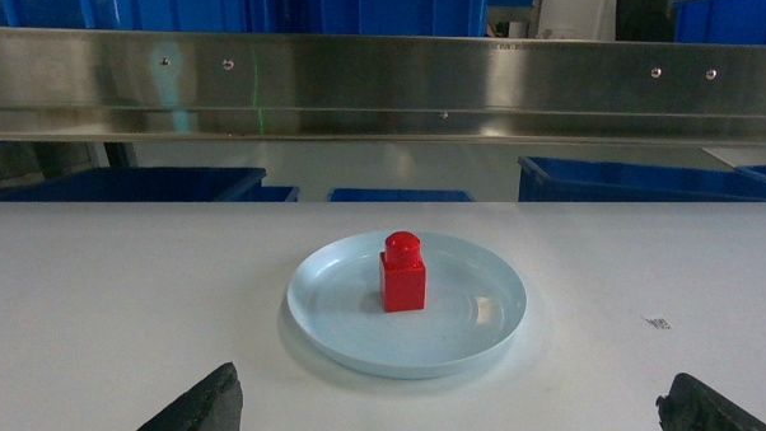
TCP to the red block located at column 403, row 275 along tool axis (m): 0.252
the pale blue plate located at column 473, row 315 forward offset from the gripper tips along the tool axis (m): 0.251
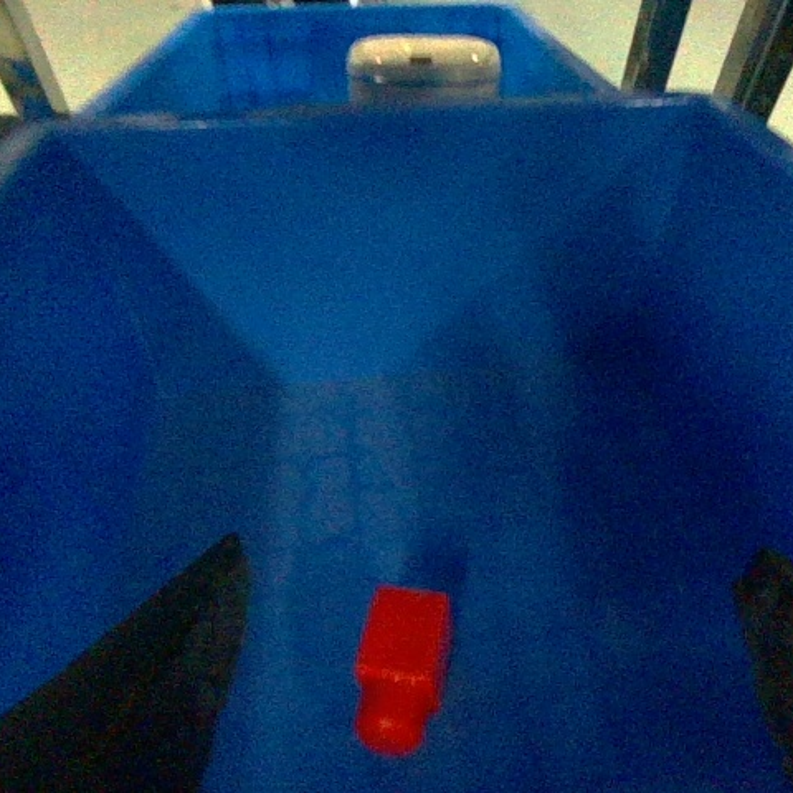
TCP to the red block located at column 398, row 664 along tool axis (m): 0.079
